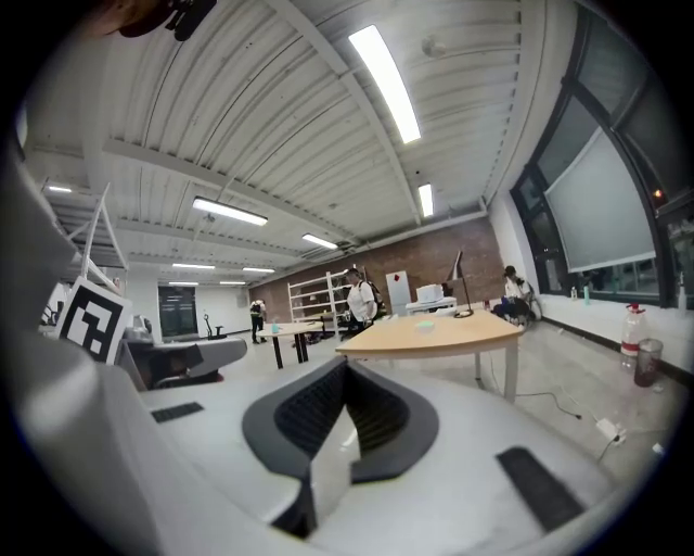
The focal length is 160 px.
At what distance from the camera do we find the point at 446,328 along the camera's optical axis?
946 millimetres

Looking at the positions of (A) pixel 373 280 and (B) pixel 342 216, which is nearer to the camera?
(B) pixel 342 216

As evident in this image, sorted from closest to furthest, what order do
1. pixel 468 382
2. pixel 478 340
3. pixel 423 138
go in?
pixel 478 340 < pixel 468 382 < pixel 423 138

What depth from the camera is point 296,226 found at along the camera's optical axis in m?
3.810

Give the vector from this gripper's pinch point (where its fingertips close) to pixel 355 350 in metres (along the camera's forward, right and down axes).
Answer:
(0.835, 0.064, 0.402)

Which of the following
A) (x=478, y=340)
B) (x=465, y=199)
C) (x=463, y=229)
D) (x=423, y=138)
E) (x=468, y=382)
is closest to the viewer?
(x=478, y=340)

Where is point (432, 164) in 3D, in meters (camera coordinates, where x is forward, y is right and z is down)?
(2.218, 1.432, -1.842)

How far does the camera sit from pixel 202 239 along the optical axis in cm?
302.4

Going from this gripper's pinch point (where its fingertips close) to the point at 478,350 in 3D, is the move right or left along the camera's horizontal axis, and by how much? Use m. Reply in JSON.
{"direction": "right", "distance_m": 0.649}

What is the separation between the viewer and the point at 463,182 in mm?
2714

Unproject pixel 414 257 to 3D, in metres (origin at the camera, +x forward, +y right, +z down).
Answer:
(4.578, 2.031, -0.518)

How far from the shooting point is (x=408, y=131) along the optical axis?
4.257ft

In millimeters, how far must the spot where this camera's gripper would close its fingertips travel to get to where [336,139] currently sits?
2345

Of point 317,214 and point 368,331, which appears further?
point 317,214

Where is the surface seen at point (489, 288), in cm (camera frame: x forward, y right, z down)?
(349.8, 381.1, 34.0)

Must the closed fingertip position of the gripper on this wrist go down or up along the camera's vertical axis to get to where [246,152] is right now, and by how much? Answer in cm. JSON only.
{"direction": "up", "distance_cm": 158.5}

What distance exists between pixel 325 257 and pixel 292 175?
3563 millimetres

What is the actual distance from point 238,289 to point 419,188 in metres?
7.350

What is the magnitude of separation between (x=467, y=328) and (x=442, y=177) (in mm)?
3003

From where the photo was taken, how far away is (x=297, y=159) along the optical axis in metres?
1.885

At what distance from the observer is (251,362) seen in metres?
3.059

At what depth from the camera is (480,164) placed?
212.2 cm

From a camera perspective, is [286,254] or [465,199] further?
[286,254]

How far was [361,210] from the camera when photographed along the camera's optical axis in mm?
3530

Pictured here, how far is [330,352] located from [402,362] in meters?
1.645

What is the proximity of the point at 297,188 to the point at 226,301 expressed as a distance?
591.3 cm

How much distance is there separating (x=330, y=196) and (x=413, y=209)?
6.052 feet
